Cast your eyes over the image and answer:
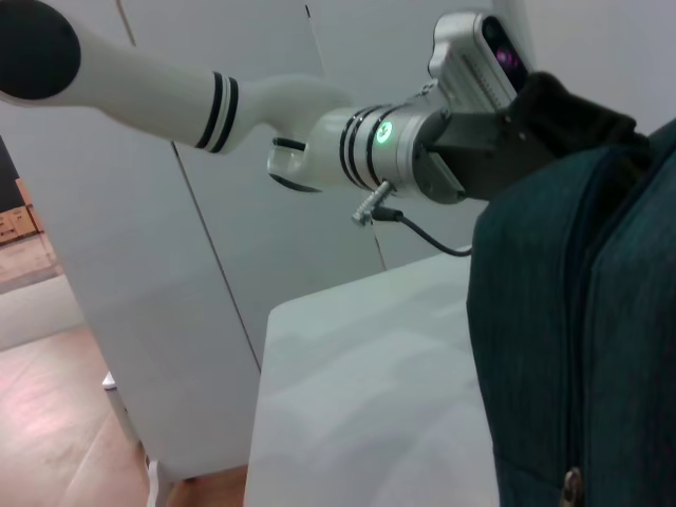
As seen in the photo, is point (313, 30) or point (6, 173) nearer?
point (313, 30)

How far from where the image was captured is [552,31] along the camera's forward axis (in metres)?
1.113

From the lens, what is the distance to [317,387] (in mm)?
525

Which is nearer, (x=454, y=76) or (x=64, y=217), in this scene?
(x=454, y=76)

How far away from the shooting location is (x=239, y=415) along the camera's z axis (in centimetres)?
156.0

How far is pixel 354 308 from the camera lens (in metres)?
0.678

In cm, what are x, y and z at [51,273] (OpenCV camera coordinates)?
(-169.2, 9.7, 371.2)

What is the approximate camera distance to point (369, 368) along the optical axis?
1.767 feet

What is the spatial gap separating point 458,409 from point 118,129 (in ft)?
3.602

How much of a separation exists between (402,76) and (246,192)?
40.5cm

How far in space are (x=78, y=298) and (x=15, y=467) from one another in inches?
37.12

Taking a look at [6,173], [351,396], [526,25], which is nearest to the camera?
[351,396]

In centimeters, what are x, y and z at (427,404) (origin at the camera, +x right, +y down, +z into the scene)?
(5.9, 10.6, 45.9)

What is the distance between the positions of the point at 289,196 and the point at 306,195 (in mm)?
37

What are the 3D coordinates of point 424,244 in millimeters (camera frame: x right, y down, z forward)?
(172, -26, 1391)

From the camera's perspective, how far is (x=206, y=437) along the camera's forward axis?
1583 mm

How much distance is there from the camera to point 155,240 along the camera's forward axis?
1402 mm

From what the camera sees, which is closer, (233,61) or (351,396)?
(351,396)

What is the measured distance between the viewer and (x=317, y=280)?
144.0cm

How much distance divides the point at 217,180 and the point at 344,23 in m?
0.412

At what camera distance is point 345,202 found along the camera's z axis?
1.375 metres

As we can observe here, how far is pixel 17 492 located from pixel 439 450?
1.912 m

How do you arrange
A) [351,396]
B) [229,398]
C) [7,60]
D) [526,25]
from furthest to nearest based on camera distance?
[229,398] → [526,25] → [351,396] → [7,60]
